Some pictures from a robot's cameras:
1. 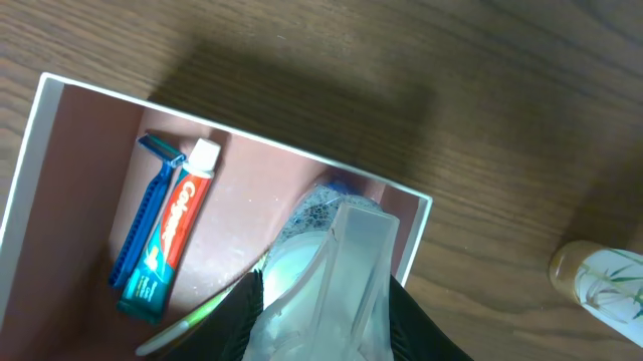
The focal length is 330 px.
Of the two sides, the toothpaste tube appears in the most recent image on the left.
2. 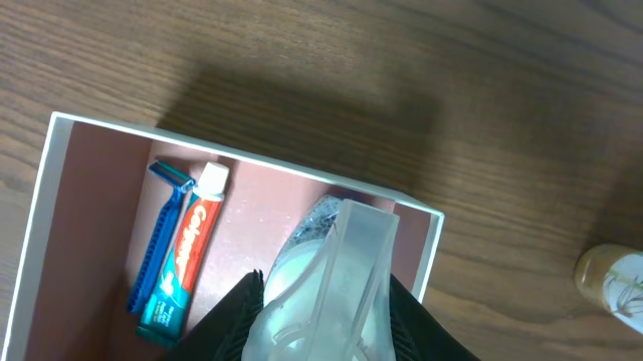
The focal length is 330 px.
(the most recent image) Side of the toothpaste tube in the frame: left.
